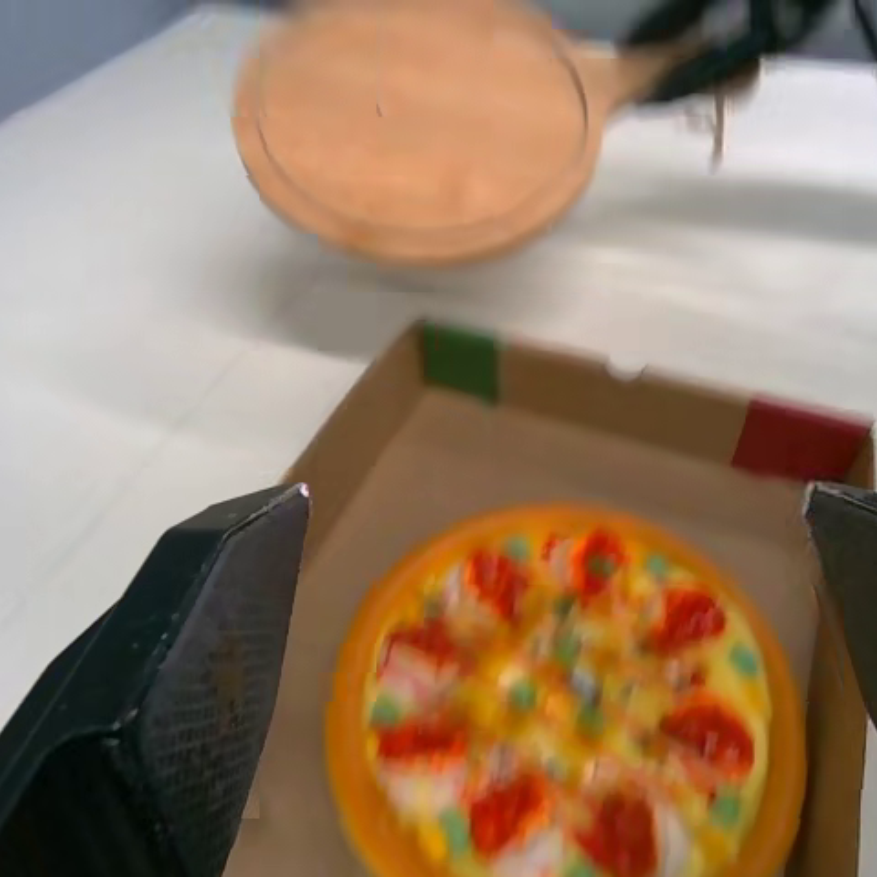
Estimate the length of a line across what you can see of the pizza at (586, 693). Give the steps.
Actual span ≈ 14.8 cm
Endpoints: (357, 693), (770, 693)
Span in pixels = 770 − 357 = 413 px
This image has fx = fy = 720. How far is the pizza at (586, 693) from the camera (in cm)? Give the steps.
Distance = focal length × actual span / span in pixels = 720 × 14.8 / 413 = 25.8 cm
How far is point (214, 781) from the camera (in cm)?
6.7
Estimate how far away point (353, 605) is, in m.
0.31
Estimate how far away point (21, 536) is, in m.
0.34
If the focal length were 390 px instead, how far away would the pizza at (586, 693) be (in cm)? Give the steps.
Distance = focal length × actual span / span in pixels = 390 × 14.8 / 413 = 14.0 cm
